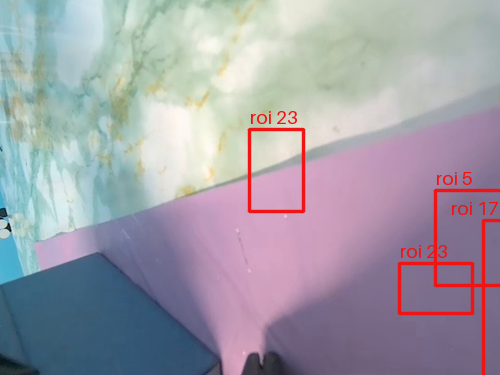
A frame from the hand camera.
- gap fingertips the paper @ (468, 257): 6.8 cm.
